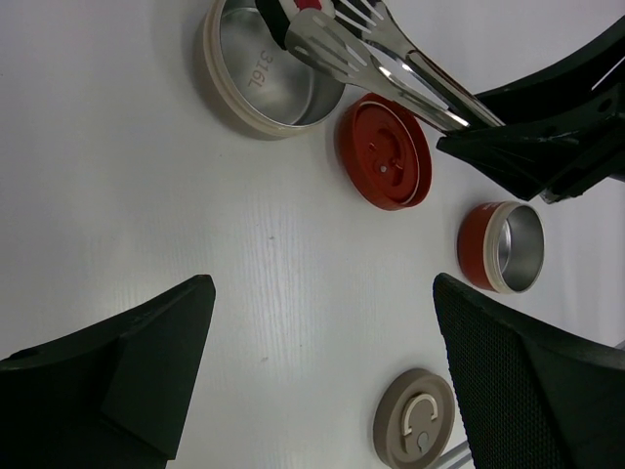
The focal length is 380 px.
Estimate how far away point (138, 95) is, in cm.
27.0
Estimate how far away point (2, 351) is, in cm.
23.4
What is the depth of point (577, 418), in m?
0.064
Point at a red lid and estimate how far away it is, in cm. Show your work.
Pixel: (383, 144)
Opposite edges: (359, 101), (412, 206)
Apparent size = √((412 - 359)² + (206 - 101)²) = 118 px
True size ≈ 11.4 cm
Distance = focal length × true size / apparent size = 380 × 11.4 / 118 = 36.7 cm
